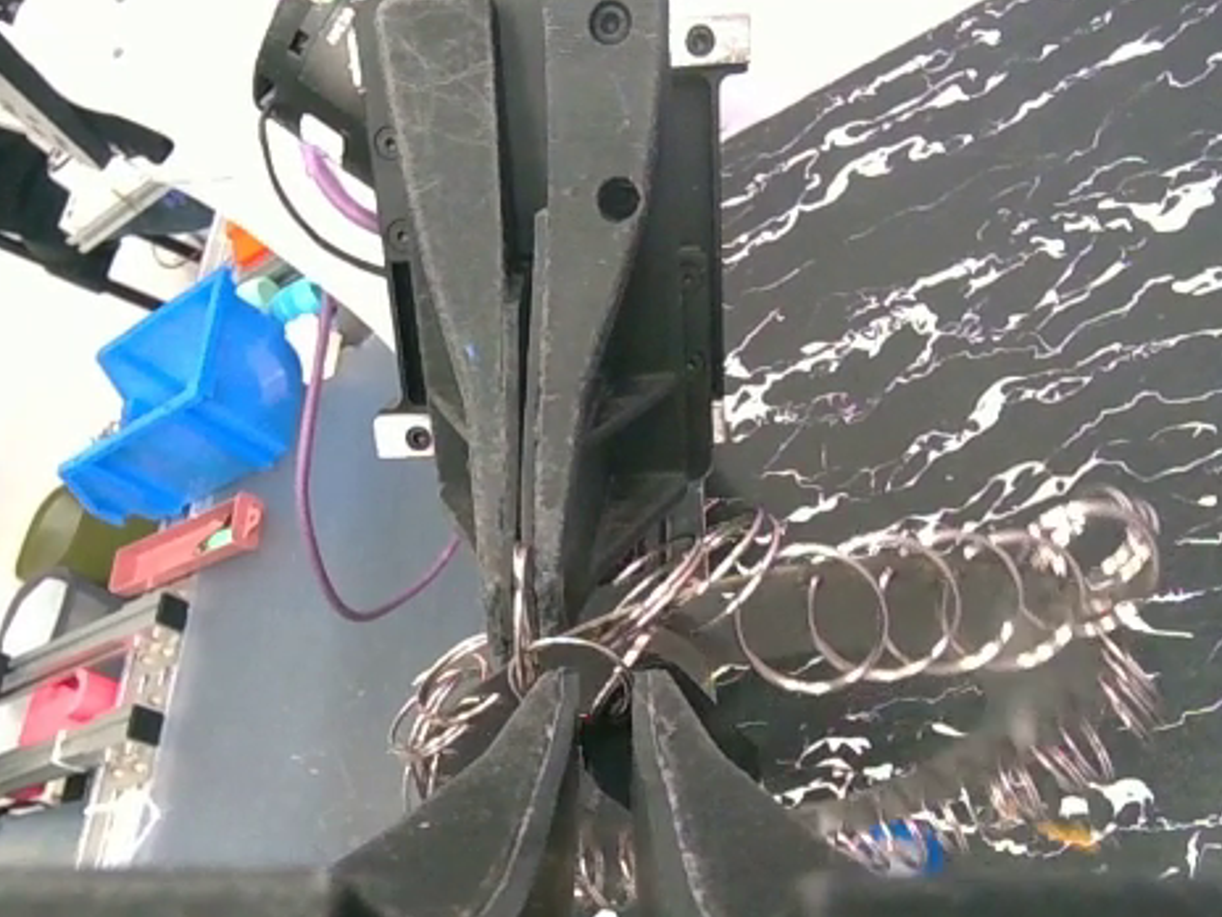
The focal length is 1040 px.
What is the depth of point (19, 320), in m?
2.468
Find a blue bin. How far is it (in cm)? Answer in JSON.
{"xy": [204, 372], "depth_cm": 88.2}
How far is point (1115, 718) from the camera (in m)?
0.446
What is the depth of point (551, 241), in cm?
18.1
